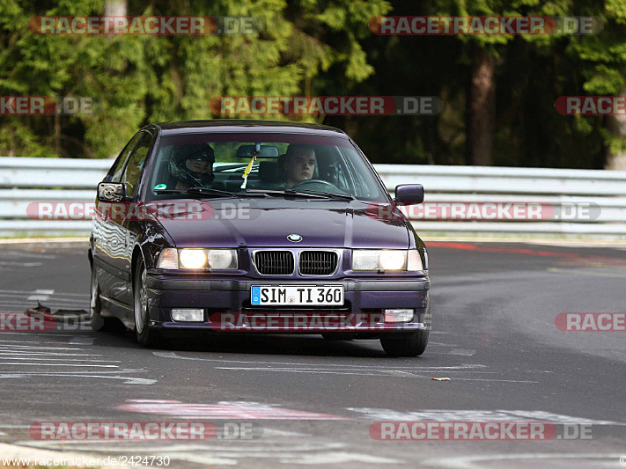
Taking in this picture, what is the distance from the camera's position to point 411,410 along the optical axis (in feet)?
44.8

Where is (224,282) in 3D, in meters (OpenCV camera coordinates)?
(-0.56, 0.30, 17.49)

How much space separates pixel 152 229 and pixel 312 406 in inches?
188

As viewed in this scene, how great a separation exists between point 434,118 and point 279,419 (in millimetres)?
55061

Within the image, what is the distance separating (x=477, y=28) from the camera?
5880 centimetres

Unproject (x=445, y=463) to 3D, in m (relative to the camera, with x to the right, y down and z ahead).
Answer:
(0.52, 0.90, 10.94)

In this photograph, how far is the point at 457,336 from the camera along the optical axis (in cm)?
2209

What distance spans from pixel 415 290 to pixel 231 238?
1342 mm

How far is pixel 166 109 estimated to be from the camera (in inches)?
2038

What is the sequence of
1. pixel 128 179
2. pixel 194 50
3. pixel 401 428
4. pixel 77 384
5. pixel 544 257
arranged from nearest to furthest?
pixel 401 428, pixel 77 384, pixel 128 179, pixel 544 257, pixel 194 50

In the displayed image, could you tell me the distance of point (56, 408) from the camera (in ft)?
42.9

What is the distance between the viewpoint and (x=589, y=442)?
11996 mm

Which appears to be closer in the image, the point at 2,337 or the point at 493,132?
the point at 2,337

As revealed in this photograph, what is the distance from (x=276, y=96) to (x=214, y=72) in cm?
208

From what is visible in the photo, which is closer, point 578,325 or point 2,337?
point 2,337

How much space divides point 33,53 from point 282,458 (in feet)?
132

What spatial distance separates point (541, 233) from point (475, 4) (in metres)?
12.1

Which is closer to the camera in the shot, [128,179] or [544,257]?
[128,179]

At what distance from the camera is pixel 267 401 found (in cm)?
1395

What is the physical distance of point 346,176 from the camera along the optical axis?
804 inches

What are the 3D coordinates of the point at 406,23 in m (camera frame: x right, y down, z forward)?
(2.11, -4.78, 62.93)

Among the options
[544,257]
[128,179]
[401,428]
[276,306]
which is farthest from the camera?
[544,257]

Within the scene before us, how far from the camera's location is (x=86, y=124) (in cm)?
5142
